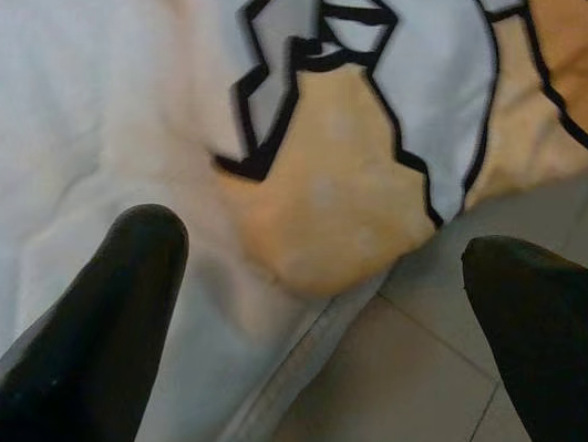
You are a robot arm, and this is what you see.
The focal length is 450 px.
**Question:** How long would a straight line from pixel column 104, row 59 to pixel column 421, row 204 be? Answer in cm. A rough figure will do. Digits only.
**Answer:** 13

**Question:** Guess how far pixel column 396, row 7 is from the lens. Answer in cm. A rough figure will do. Digits only.
**Answer:** 18

**Question:** Give the depth of pixel column 113, row 202 relative to the camera. Answer in cm. A rough figure will do. Digits only.
**Answer:** 14

**Question:** Tell me which of pixel column 104, row 59 and pixel column 421, row 204 is more distant from the lens.
**Answer:** pixel column 421, row 204

**Question:** How far does pixel column 205, row 175 lie from the point of view of this shot? Answer in cm. A rough figure will do. Digits only.
**Answer:** 15

